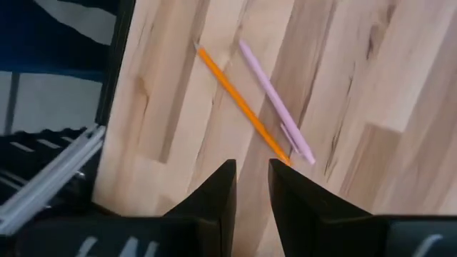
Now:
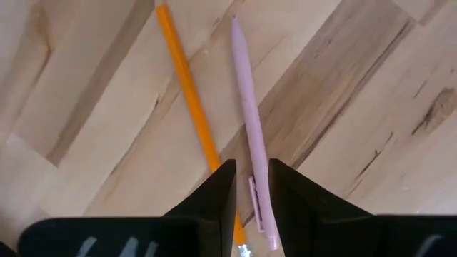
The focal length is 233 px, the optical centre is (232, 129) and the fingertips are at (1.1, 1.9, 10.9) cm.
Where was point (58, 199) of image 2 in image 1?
[170, 185]
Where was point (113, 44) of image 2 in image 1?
[180, 79]
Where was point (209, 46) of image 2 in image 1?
[231, 59]
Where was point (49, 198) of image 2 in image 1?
[165, 186]
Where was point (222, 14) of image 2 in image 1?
[232, 40]
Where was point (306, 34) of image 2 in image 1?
[281, 30]
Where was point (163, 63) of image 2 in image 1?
[210, 78]
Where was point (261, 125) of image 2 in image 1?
[275, 90]
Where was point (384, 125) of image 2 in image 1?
[347, 60]
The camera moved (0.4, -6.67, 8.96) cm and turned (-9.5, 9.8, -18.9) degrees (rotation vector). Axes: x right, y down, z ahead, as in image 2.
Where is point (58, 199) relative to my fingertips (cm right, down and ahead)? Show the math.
Match in image 1: (170, 185)
Lens distortion: small
Corrected for the turn = (170, 185) rotated by (9.5, -9.8, 18.9) degrees = (118, 118)
Disparity in y = 118 - 199 = -81 px
Pixels from centre = 118 - 129 = -11 px
Depth = (focal length · move down - pixels from centre · move ahead) / disparity = (233 · (-6.67) - (-11) · 8.96) / (-81) = (-1554.11 - (-98.56)) / (-81) = -1455.55 / (-81) = 18.0 cm
Right of the camera ≈ -13.7 cm
Down from the camera ≈ 5.4 cm
From the fingertips = (right, down, depth) - fingertips = (-13.7, 5.4, 18.0) - (1.1, 1.9, 10.9) = (-14.8, 3.5, 7.1) cm
If I closed now, would that point be between the fingertips? no
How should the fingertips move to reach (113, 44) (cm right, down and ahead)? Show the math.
Match in image 1: (180, 79)
Lens distortion: small
Corrected for the turn = (180, 79) rotated by (9.5, -9.8, 18.9) degrees = (161, 11)
Disparity in x = 161 - 113 = 48 px
Pixels from centre = 161 - 232 = -71 px
Depth = (focal length · move right - pixels from centre · move ahead) / disparity = (233 · 0.4 - (-71) · 8.96) / 48 = (93.2 - (-636.16)) / 48 = 729.36 / 48 = 15.2 cm
Right of the camera = (x - centre x) · depth / focal length = (113 - 232) · 15.2 / 233 = -7.8 cm
Down from the camera = (y - centre y) · depth / focal length = (44 - 129) · 15.2 / 233 = -5.5 cm
From the fingertips = (right, down, depth) - fingertips = (-7.8, -5.5, 15.2) - (1.1, 1.9, 10.9) = (-8.9, -7.4, 4.3) cm
If I closed now, would that point be between the fingertips? no
